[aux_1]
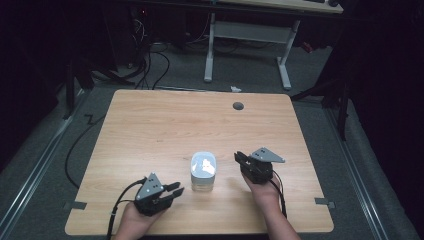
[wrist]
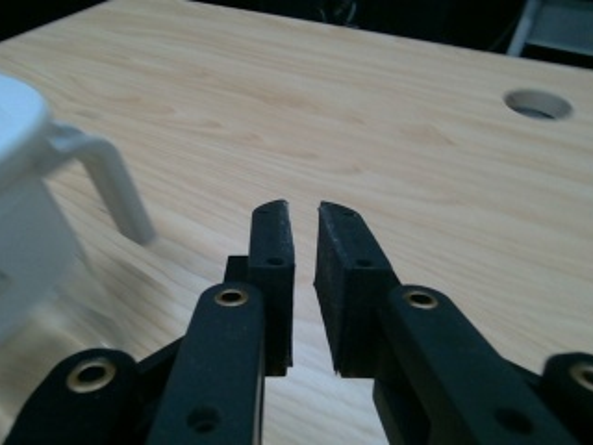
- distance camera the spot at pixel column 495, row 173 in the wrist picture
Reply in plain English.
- Maybe 27.8 centimetres.
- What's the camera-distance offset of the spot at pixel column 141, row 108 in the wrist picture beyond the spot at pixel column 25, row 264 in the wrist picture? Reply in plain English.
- Roughly 22.3 centimetres.
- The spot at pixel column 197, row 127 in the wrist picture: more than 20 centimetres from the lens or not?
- Yep.
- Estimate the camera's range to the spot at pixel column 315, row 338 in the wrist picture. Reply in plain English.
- 19.0 centimetres from the camera.
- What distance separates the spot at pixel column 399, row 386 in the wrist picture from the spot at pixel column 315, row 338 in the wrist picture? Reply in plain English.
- That's roughly 12.3 centimetres.
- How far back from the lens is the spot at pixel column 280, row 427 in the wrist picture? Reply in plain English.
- It's roughly 16.2 centimetres from the lens.
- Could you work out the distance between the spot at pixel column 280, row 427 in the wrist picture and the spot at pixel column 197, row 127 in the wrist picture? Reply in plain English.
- Looks like 23.5 centimetres.
